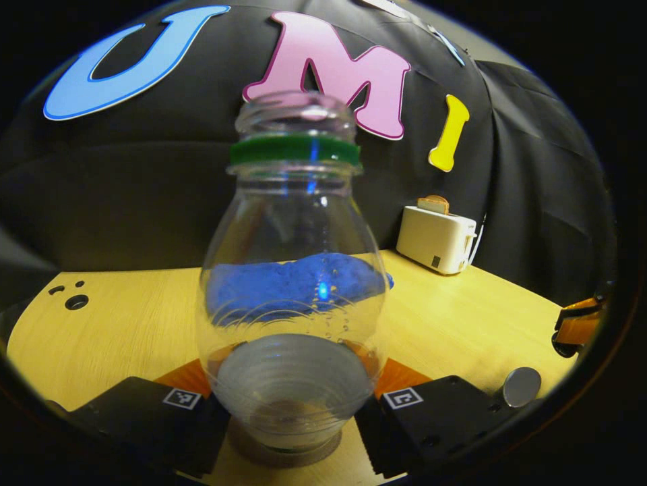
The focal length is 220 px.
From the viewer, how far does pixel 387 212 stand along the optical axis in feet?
1.864

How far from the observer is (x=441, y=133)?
1.546ft

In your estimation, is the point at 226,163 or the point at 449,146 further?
the point at 449,146

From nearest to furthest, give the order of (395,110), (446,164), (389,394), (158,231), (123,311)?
(389,394)
(123,311)
(158,231)
(395,110)
(446,164)

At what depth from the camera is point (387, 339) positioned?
26.9cm

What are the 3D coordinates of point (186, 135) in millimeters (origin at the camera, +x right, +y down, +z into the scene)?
(-205, -195, 245)

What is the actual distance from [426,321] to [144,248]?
0.530 meters

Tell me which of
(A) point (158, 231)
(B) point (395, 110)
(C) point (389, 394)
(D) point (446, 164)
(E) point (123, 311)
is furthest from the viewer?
(D) point (446, 164)

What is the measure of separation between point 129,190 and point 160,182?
0.062m

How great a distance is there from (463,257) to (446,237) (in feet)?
0.301

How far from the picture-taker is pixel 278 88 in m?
0.266

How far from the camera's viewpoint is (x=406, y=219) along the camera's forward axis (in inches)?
23.28

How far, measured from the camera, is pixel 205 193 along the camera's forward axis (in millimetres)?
311

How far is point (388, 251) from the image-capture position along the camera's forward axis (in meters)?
0.634

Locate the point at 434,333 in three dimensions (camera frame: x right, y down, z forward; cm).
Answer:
(18.6, 16.2, 29.0)

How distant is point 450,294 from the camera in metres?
0.417

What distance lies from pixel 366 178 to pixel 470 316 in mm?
420

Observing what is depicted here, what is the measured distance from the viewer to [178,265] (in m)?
0.348

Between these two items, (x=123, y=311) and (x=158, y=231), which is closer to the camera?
(x=123, y=311)

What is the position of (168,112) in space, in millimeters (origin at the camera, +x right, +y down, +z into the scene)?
(-227, -235, 206)

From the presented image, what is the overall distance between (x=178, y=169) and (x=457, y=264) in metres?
0.663

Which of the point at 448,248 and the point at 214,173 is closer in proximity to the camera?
the point at 214,173

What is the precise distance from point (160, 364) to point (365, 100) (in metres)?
0.595
